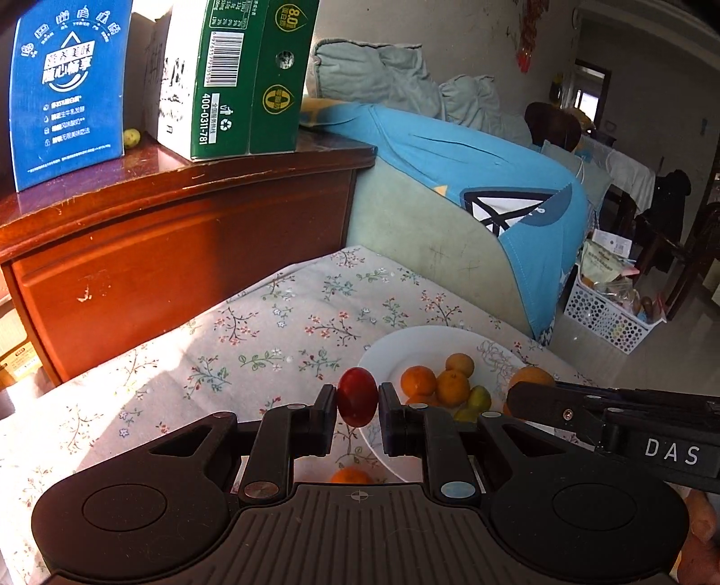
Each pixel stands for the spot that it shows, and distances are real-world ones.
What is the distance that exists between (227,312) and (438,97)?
914mm

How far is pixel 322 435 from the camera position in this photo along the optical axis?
10.4 cm

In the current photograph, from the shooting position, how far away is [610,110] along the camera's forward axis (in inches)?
109.58

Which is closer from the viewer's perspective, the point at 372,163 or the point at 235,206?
the point at 235,206

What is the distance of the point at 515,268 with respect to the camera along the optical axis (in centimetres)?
37.4

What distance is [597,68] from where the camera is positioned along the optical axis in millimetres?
2656

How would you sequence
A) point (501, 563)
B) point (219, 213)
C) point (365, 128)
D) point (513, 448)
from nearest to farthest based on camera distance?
point (501, 563)
point (513, 448)
point (219, 213)
point (365, 128)

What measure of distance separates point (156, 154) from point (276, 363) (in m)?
0.259

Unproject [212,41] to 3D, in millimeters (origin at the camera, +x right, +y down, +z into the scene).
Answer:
(-124, -225, 192)

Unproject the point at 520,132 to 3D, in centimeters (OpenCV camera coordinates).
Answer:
(84.0, -94.1, 144.1)

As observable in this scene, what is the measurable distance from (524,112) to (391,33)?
1434 millimetres

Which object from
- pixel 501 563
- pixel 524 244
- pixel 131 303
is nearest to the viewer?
pixel 501 563

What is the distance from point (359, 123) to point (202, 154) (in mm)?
272

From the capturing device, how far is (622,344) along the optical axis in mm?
1004

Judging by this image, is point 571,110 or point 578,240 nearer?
point 578,240

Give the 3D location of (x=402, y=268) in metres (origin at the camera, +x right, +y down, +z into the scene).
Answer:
(0.058, -0.060, 0.472)

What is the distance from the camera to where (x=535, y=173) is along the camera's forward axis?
325 millimetres

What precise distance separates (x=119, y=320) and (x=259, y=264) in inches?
7.37

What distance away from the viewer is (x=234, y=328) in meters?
0.344

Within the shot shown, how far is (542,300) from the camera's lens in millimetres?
375

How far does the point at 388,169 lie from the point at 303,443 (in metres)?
0.425

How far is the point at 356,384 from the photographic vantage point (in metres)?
0.153

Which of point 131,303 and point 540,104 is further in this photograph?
point 540,104
